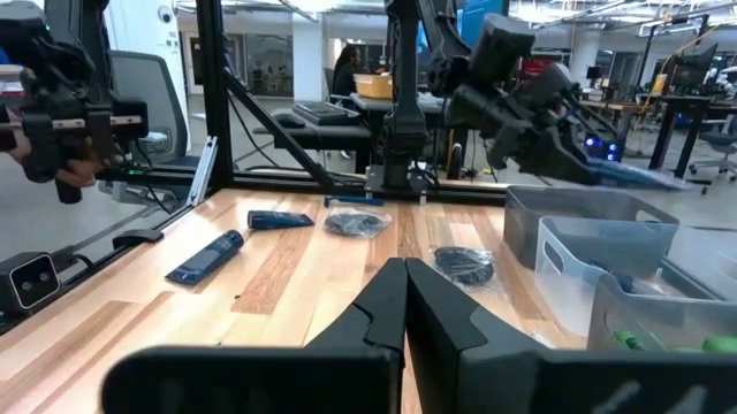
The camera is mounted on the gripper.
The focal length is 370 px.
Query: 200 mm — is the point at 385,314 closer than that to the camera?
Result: yep
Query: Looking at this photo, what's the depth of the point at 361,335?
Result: 62 mm
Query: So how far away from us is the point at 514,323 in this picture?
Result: 396 mm
